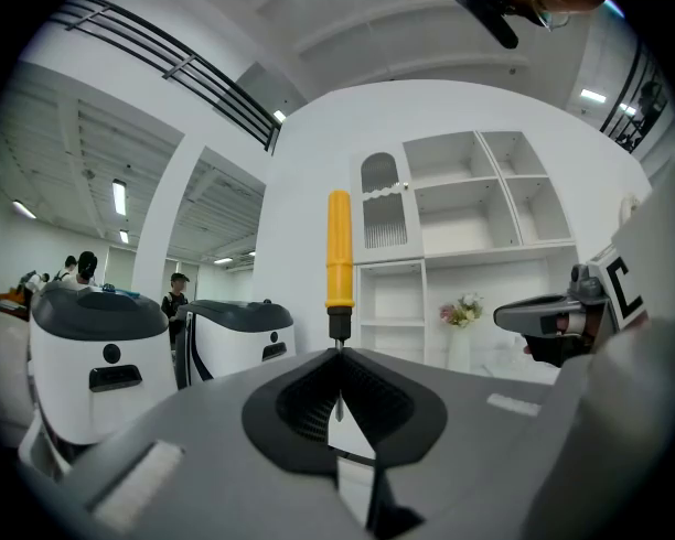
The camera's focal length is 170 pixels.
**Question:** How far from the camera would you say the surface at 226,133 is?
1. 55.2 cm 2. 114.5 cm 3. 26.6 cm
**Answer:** 2

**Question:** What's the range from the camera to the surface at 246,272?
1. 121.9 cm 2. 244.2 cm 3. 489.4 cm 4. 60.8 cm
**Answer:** 3

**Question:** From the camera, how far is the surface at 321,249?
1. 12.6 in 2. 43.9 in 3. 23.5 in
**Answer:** 2

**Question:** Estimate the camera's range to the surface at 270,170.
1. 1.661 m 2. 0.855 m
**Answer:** 1

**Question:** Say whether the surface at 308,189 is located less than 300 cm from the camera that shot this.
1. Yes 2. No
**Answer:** 1

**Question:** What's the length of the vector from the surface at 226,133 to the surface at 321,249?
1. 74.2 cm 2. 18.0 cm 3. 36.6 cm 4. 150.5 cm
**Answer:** 4

